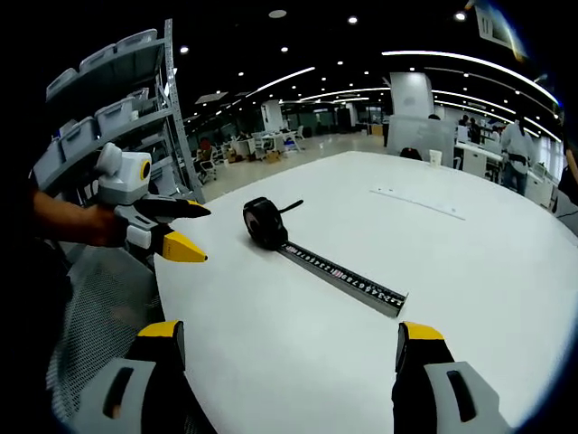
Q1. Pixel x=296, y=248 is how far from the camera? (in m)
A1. 0.329 m

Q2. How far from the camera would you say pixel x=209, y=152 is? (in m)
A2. 4.506 m

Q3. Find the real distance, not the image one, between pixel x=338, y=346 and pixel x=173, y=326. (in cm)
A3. 16.5 cm

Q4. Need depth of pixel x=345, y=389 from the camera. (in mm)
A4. 132 mm

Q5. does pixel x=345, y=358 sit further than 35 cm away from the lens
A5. no

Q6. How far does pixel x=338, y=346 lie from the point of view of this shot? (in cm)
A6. 17.6 cm

